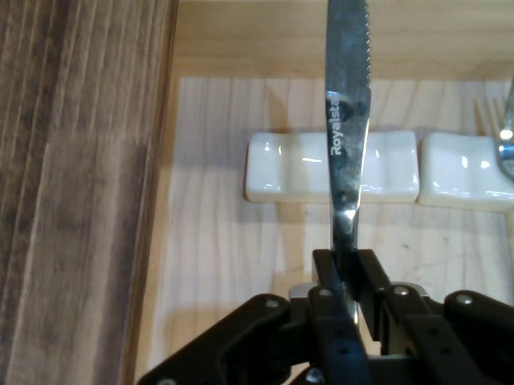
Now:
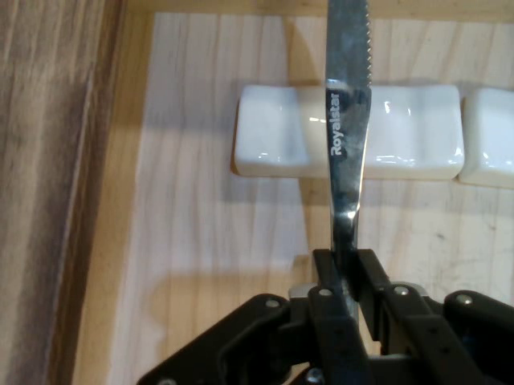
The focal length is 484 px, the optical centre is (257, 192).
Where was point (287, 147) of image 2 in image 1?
[285, 180]
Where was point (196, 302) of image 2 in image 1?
[218, 302]
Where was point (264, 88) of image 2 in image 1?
[267, 135]
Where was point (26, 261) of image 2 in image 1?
[110, 262]
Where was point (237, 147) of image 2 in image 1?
[247, 180]
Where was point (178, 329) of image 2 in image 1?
[204, 323]
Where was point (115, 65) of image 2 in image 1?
[163, 129]
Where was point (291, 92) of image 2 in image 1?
[288, 138]
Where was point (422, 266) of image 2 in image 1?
[392, 270]
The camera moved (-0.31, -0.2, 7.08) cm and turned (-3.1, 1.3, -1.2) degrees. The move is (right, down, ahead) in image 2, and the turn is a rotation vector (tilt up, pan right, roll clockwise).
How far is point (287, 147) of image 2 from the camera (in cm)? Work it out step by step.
Same point in image 1: (285, 180)
Lens distortion: small
With the camera's turn undone = (285, 180) rotated by (3.1, -1.3, 1.2) degrees = (275, 154)
Shift in x = 275 − 287 = -12 px
Pixels from centre = 275 − 257 = 18 px
Depth = (focal length × move right − pixels from centre × move ahead) / shift = (484 × (-0.31) − 18 × 7.08) / (-12) = (-150.04 − 127.44) / (-12) = -277.48 / (-12) = 23.1 cm
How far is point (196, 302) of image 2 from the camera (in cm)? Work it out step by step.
Same point in image 1: (218, 302)
Lens distortion: small
With the camera's turn undone = (218, 302) rotated by (3.1, -1.3, 1.2) degrees = (205, 274)
Shift in y = 274 − 302 = -28 px
Pixels from centre = 274 − 192 = 82 px
Depth = (focal length × move down − pixels from centre × move ahead) / shift = (484 × (-0.2) − 82 × 7.08) / (-28) = (-96.8 − 580.56) / (-28) = -677.36 / (-28) = 24.2 cm
